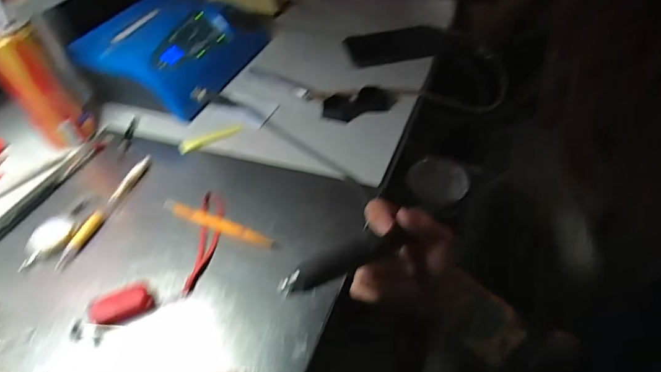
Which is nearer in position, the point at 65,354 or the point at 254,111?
the point at 65,354

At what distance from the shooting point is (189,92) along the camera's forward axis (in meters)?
0.56

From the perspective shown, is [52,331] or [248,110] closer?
[52,331]

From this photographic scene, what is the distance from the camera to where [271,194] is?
0.46 m

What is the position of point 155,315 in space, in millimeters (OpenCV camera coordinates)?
(-143, 107, 351)

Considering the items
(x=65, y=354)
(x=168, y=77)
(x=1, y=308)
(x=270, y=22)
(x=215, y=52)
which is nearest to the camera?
(x=65, y=354)

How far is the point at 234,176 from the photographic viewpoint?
18.77 inches

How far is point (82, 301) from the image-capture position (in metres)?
0.37

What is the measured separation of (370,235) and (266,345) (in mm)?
117

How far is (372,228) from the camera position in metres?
0.33

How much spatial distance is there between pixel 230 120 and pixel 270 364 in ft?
1.06

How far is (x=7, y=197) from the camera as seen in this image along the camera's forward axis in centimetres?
48.3

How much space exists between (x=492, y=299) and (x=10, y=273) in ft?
1.45

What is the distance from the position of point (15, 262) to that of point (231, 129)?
25.2cm

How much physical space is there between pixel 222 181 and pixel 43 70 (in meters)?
0.23

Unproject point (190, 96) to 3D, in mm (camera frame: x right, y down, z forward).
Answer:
(-180, -115, 545)

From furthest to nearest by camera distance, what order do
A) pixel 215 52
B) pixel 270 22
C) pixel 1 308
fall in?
pixel 270 22, pixel 215 52, pixel 1 308

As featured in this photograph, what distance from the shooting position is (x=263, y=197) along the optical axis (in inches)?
17.84

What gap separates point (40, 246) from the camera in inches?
15.87

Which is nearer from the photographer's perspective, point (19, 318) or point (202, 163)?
point (19, 318)

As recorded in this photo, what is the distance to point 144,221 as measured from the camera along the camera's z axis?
16.68 inches

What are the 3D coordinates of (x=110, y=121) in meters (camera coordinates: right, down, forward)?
(-0.287, -0.084, 0.560)
